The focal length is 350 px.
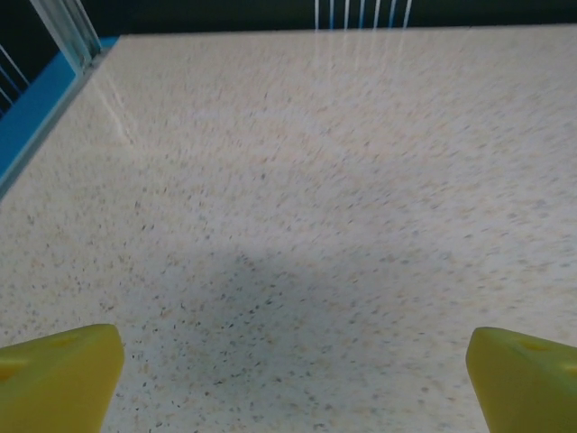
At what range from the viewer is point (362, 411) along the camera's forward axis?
0.606 feet

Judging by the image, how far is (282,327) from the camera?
215mm

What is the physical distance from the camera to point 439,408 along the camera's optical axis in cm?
18.3

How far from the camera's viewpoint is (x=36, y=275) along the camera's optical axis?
0.816ft

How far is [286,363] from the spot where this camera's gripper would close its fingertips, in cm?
12.0

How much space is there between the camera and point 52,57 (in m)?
0.45

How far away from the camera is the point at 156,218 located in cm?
27.2

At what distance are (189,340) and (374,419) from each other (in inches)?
4.49

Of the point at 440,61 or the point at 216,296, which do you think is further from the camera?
the point at 440,61

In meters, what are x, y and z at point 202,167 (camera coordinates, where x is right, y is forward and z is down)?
(-0.074, 0.302, -0.042)

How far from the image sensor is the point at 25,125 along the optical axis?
1.203 ft

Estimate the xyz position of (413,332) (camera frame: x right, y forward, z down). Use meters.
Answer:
(0.074, 0.208, 0.069)

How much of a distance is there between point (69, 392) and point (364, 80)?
36.2cm

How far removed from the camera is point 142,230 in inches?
10.49

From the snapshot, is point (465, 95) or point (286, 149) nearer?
point (286, 149)

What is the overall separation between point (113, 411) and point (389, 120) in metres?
0.30

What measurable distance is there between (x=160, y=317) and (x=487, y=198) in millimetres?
248

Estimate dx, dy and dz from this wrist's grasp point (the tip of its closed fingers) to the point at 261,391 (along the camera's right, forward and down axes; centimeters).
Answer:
(-1.7, 10.1, 6.4)

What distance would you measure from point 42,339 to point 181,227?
7.36 inches

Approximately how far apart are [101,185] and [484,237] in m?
0.30

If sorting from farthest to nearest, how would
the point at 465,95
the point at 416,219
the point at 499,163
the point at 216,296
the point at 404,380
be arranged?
the point at 465,95 > the point at 499,163 > the point at 416,219 > the point at 216,296 > the point at 404,380

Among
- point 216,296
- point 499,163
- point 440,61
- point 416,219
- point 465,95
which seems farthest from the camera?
point 440,61

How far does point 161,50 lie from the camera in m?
0.43

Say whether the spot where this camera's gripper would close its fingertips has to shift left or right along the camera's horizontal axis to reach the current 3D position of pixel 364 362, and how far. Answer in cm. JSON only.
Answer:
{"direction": "right", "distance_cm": 4.2}

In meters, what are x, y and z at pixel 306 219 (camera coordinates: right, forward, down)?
(0.014, 0.262, 0.003)

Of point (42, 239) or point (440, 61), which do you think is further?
point (440, 61)

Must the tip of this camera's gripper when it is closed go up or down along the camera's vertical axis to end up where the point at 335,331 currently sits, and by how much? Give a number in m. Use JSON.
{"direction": "down", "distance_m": 0.035}
